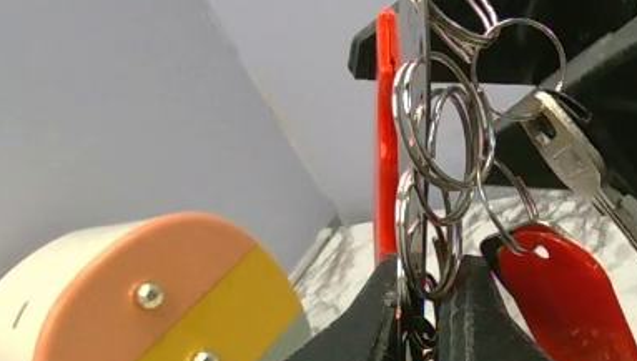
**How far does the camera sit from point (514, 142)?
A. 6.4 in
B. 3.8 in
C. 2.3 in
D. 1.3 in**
A

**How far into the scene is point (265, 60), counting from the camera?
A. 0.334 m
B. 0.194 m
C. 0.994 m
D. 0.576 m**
C

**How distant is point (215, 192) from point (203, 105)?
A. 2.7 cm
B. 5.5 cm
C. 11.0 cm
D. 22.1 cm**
C

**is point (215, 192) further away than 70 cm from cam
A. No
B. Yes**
B

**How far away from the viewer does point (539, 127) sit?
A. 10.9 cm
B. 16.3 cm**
B

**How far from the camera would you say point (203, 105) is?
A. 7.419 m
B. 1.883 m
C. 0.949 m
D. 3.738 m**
C

